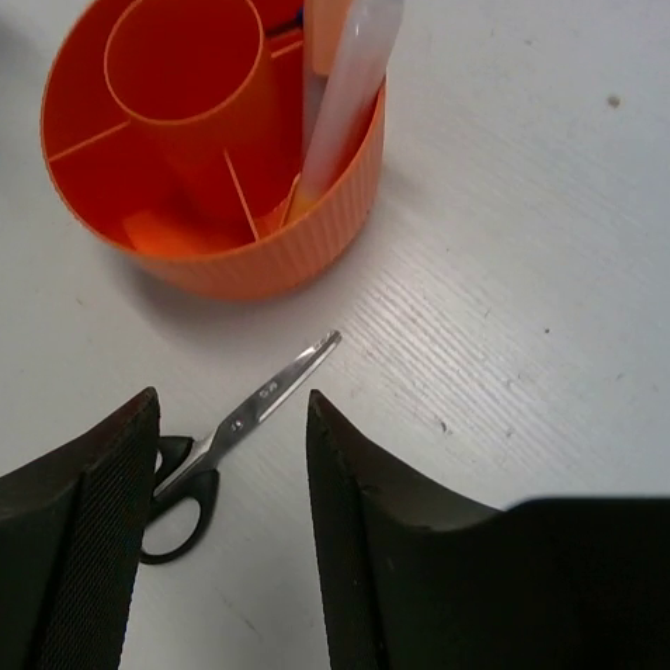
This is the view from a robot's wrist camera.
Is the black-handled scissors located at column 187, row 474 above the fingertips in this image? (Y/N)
N.
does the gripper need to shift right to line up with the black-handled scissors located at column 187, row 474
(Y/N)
N.
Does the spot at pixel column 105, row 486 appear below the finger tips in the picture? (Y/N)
Y.
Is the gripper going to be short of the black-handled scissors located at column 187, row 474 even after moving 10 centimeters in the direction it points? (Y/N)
N.
